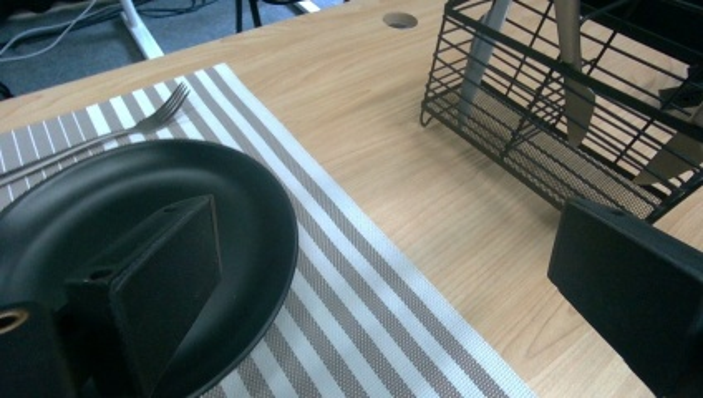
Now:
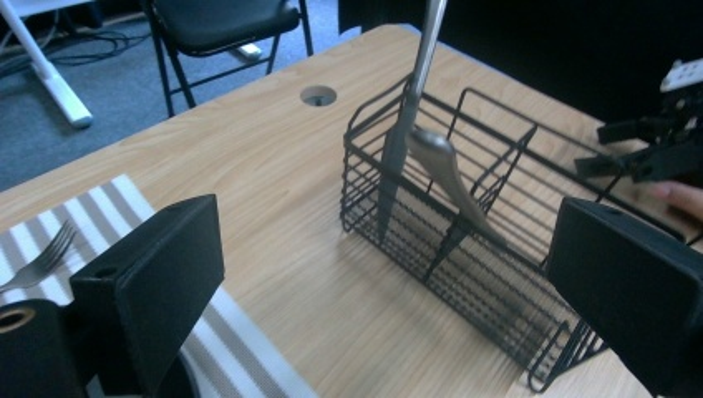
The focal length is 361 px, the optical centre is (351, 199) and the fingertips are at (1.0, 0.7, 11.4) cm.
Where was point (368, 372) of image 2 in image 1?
[439, 232]
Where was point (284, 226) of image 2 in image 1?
[365, 115]
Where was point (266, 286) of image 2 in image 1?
[348, 157]
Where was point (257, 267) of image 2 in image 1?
[341, 143]
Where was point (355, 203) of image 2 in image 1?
[439, 95]
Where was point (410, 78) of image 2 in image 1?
out of view
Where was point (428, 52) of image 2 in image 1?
out of view
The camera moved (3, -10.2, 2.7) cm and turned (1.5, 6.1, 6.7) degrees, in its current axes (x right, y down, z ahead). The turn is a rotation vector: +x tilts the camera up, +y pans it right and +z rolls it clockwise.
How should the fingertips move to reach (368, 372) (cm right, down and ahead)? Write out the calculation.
Match in image 1: (439, 232)
Lens distortion: small
Without the rotation = (439, 232) rotated by (-1.5, -6.1, -6.7) degrees = (403, 233)
Parallax in y = 233 - 372 = -139 px
Pixels from centre = 233 - 199 = 34 px
Depth = (focal length * move down - pixels from centre * move ahead) / parallax = (361 * (-10.2) - 34 * 2.7) / (-139) = (-3682.2 - 91.8) / (-139) = -3774 / (-139) = 27.2 cm
Right of the camera = (x - centre x) * depth / focal length = (368 - 351) * 27.2 / 361 = 1.3 cm
Down from the camera = (y - centre y) * depth / focal length = (372 - 199) * 27.2 / 361 = 13.0 cm
From the fingertips = (right, down, depth) - fingertips = (1.3, 13.0, 27.2) - (1.0, 0.7, 11.4) = (0.3, 12.3, 15.8) cm
Between the fingers? no
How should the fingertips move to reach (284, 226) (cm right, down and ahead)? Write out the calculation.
Match in image 1: (365, 115)
Lens distortion: small
Without the rotation = (365, 115) rotated by (-1.5, -6.1, -6.7) degrees = (317, 126)
Parallax in y = 126 - 226 = -100 px
Pixels from centre = 126 - 199 = -73 px
Depth = (focal length * move down - pixels from centre * move ahead) / parallax = (361 * (-10.2) - (-73) * 2.7) / (-100) = (-3682.2 - (-197.1)) / (-100) = -3485.1 / (-100) = 34.9 cm
Right of the camera = (x - centre x) * depth / focal length = (284 - 351) * 34.9 / 361 = -6.5 cm
Down from the camera = (y - centre y) * depth / focal length = (226 - 199) * 34.9 / 361 = 2.6 cm
From the fingertips = (right, down, depth) - fingertips = (-6.5, 2.6, 34.9) - (1.0, 0.7, 11.4) = (-7.5, 1.9, 23.5) cm
Between the fingers? no
